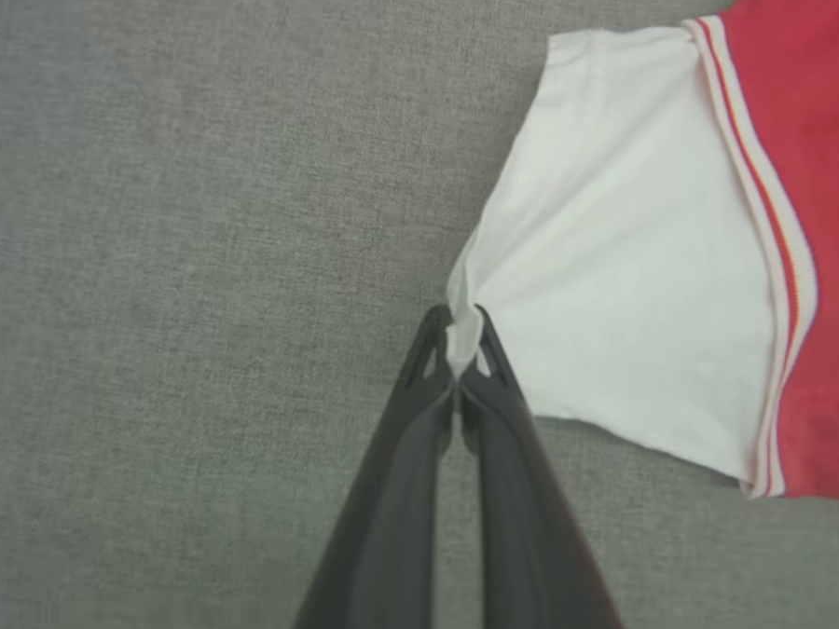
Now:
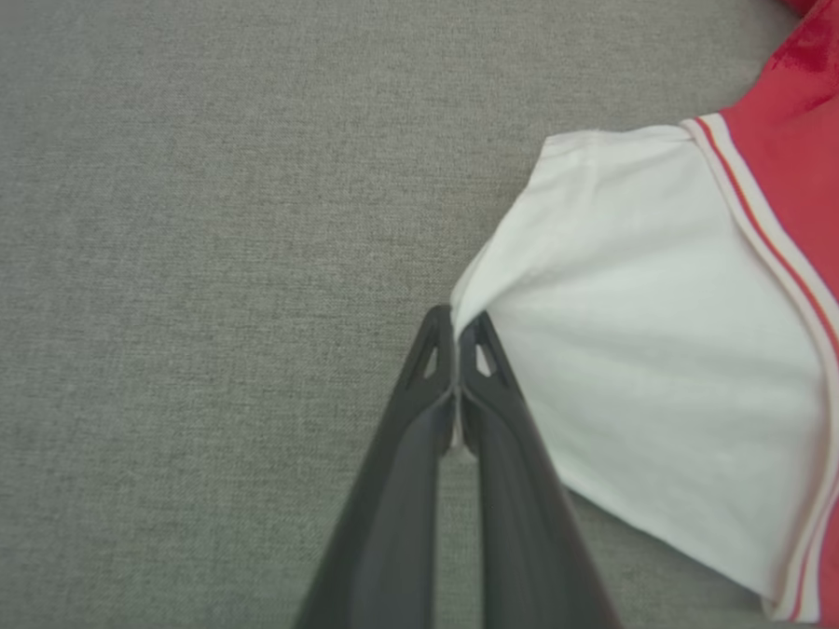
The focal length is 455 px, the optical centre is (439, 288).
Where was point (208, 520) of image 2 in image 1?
[336, 410]
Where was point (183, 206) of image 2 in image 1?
[301, 87]
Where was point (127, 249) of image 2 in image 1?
[241, 127]
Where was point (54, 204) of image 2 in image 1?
[152, 63]
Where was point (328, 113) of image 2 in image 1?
[457, 3]
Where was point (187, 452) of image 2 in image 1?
[315, 345]
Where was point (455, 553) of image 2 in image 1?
[561, 462]
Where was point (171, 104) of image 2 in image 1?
out of view
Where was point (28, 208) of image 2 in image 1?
[122, 63]
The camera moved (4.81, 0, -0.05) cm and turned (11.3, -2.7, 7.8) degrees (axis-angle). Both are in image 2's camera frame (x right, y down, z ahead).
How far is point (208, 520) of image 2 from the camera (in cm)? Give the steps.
Match in image 1: (336, 410)
Lens distortion: small
Without the rotation = (336, 410) rotated by (-11.3, 2.7, -7.8) degrees = (376, 524)
Disparity in x = 376 - 208 = 168 px
Pixels from centre = 376 - 439 = -63 px
Depth = (focal length * move right - pixels from centre * move ahead) / disparity = (455 * 4.81 - (-63) * (-0.05)) / 168 = (2188.55 - 3.15) / 168 = 2185.4 / 168 = 13.0 cm
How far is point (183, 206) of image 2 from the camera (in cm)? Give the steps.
Match in image 1: (301, 87)
Lens distortion: small
Without the rotation = (301, 87) rotated by (-11.3, 2.7, -7.8) degrees = (313, 206)
Disparity in x = 313 - 183 = 130 px
Pixels from centre = 313 - 439 = -126 px
Depth = (focal length * move right - pixels from centre * move ahead) / disparity = (455 * 4.81 - (-126) * (-0.05)) / 130 = (2188.55 - 6.3) / 130 = 2182.25 / 130 = 16.8 cm
